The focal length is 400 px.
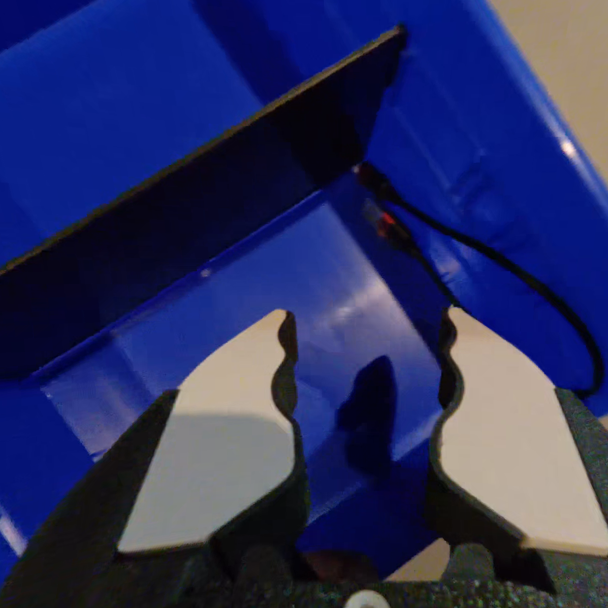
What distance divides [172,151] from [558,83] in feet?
0.659

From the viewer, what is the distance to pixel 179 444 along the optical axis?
0.081 m

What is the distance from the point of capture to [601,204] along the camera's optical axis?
0.095m

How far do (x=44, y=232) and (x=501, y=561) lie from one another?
0.224 metres

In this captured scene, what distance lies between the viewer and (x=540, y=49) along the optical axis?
20.7 centimetres

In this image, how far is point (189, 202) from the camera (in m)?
0.144

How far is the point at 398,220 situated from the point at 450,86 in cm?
7.2

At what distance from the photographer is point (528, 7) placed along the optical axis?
211 millimetres

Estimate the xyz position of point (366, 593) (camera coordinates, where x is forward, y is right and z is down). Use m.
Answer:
(0.047, 0.008, 0.038)

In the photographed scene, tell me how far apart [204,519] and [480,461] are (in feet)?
0.164

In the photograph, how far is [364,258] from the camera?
0.198 meters

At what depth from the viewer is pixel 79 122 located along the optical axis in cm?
21.7

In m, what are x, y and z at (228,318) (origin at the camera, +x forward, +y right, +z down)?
(0.200, -0.034, 0.008)

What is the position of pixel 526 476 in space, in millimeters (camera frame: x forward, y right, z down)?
(64, 41, 32)

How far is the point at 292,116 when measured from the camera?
0.132 m

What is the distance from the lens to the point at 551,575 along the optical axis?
0.160 ft

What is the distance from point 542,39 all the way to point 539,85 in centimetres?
15.2

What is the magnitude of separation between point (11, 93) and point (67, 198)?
54 millimetres
